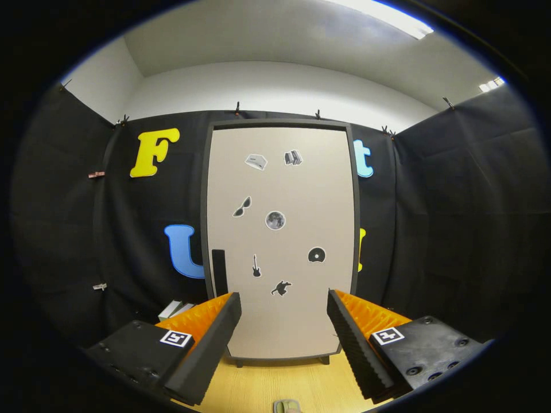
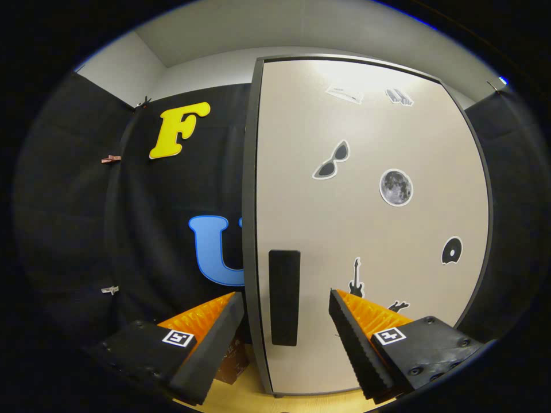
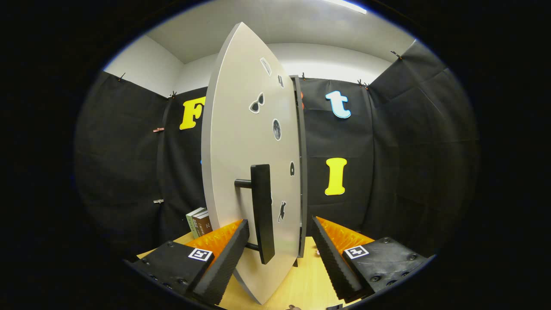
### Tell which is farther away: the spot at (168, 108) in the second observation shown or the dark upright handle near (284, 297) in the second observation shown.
The spot at (168, 108) in the second observation shown

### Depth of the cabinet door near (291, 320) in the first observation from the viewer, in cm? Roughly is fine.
39cm

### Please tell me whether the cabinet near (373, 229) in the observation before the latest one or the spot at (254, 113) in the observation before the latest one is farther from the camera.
The spot at (254, 113) in the observation before the latest one

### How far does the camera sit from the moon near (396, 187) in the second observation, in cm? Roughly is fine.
18cm

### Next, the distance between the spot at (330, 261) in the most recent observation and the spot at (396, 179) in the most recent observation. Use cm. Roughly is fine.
111cm

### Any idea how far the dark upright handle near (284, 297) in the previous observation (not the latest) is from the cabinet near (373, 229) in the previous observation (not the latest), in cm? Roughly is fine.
13cm

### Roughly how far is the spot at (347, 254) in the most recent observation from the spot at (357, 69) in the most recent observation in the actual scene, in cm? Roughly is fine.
172cm

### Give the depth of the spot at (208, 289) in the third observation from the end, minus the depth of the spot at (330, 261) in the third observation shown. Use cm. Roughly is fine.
32cm

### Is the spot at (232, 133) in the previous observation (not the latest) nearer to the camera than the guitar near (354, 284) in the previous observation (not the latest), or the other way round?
The guitar near (354, 284) in the previous observation (not the latest)

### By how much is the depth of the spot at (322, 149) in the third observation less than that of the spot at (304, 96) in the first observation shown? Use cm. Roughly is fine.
26cm

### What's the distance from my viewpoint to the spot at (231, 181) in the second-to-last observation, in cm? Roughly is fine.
69cm

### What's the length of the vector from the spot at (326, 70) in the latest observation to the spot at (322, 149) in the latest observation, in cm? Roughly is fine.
91cm

